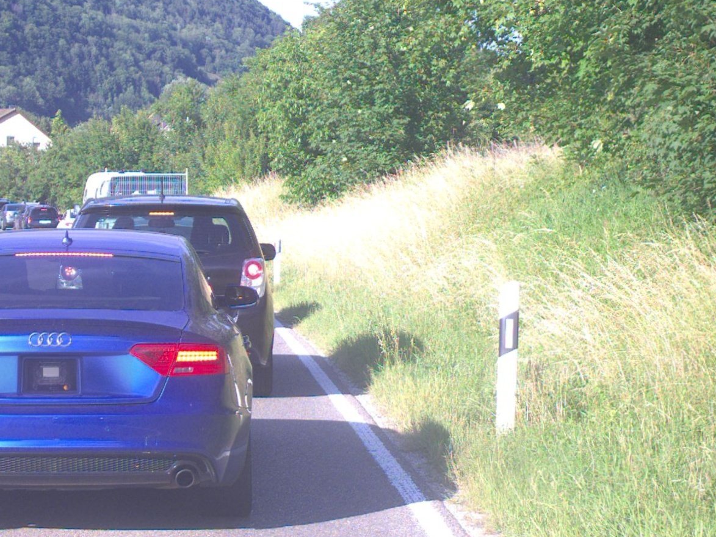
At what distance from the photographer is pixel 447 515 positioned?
10507mm

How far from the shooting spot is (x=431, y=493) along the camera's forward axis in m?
11.3

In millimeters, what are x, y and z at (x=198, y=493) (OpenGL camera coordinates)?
(-704, -987, -9231)

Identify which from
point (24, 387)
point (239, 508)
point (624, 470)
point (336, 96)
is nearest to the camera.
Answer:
point (24, 387)

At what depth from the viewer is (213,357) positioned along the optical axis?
933 centimetres

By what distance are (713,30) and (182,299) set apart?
1589cm

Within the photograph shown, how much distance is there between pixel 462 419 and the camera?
13758 mm

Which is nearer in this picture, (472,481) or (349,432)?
(472,481)

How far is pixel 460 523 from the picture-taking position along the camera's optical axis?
33.7ft

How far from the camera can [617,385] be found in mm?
13626

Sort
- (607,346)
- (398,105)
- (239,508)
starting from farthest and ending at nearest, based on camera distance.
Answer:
(398,105)
(607,346)
(239,508)

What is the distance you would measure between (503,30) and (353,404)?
14313mm

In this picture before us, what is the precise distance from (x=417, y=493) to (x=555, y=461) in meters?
0.83

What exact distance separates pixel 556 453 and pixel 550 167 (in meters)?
30.1

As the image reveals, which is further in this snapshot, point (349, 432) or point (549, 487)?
point (349, 432)

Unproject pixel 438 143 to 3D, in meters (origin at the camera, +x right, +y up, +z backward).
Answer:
(2.35, 3.61, -61.13)

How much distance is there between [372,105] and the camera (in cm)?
6069

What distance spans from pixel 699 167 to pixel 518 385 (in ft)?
30.3

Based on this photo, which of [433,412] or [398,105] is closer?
[433,412]

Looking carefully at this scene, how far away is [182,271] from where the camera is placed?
930 centimetres

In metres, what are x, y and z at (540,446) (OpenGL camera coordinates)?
(1.02, -0.99, -11.78)

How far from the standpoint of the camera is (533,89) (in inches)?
1260

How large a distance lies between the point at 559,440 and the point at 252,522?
2.68 meters
